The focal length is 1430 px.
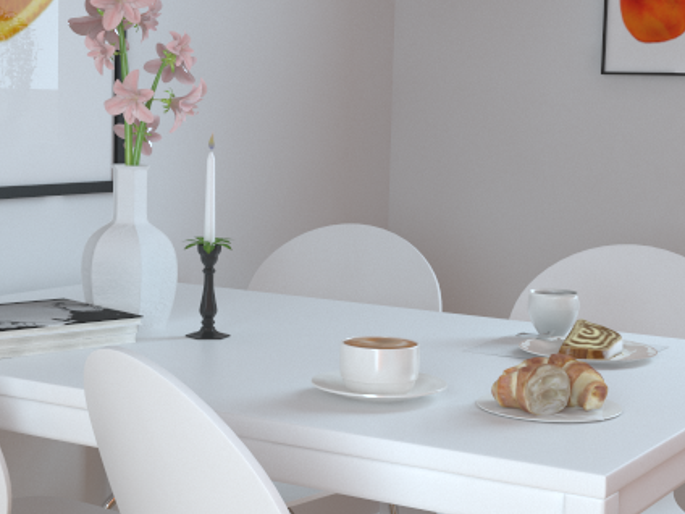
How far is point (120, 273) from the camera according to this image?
2.09 metres

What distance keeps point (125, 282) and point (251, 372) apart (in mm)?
358

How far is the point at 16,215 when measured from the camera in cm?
249

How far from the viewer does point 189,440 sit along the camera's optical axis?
1.34 m

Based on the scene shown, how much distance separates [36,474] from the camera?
2584mm

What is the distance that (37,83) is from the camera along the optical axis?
2.49 m

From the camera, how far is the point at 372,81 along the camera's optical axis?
3.49 m

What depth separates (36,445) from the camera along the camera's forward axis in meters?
2.58

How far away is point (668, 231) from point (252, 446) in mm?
1880

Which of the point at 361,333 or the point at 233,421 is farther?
the point at 361,333

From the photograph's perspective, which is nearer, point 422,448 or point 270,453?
point 422,448

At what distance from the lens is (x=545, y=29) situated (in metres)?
3.35

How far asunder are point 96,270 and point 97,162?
0.59m

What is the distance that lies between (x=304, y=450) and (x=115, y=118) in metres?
1.28

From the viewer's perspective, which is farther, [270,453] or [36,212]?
[36,212]

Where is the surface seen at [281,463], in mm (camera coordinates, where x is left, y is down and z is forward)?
(65, 223, 1558)

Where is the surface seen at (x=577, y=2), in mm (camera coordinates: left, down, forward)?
(-545, -590, 3306)

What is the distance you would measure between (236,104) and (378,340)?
1.43 metres

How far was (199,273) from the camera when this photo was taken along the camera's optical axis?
9.69 ft

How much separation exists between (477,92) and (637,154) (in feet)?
1.42

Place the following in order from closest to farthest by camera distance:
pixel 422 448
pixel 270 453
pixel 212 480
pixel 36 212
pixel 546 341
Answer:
pixel 212 480 < pixel 422 448 < pixel 270 453 < pixel 546 341 < pixel 36 212

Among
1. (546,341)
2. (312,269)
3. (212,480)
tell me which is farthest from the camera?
(312,269)

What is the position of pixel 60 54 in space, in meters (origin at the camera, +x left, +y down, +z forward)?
(0.50, -0.36, 2.53)
